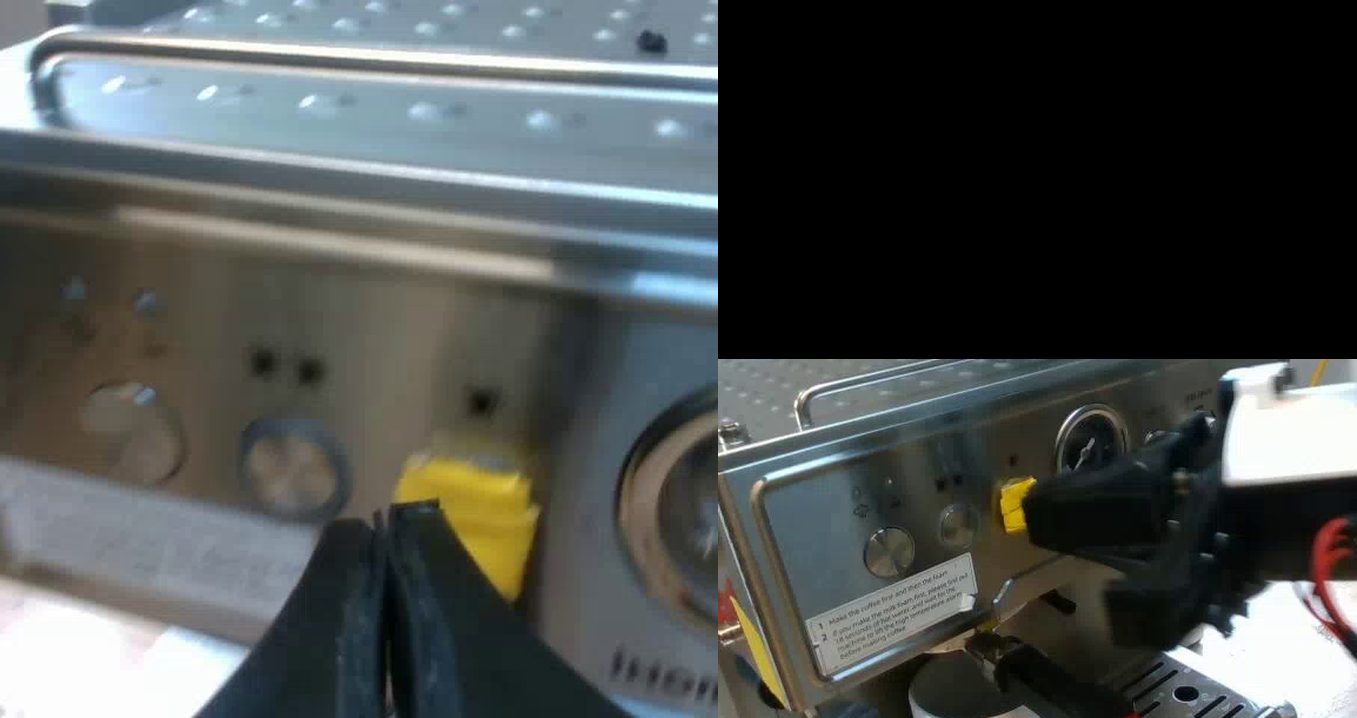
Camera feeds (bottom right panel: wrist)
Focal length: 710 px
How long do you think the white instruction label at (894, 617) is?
0.069 metres
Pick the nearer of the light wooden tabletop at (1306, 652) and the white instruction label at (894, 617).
The white instruction label
